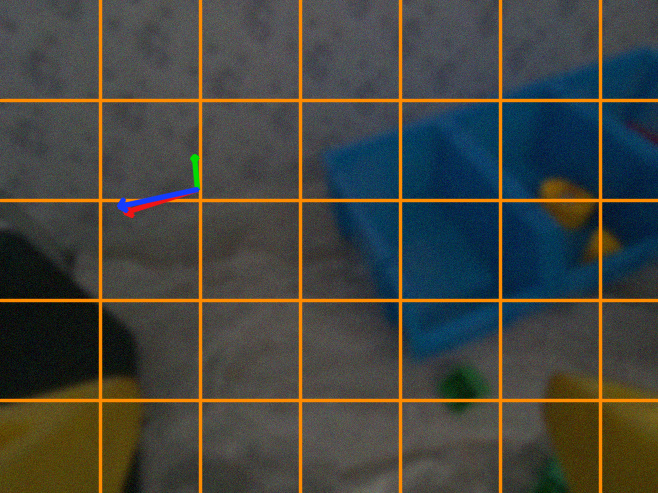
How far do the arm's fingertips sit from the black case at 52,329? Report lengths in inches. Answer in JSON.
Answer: {"estimate_in": 12.4}
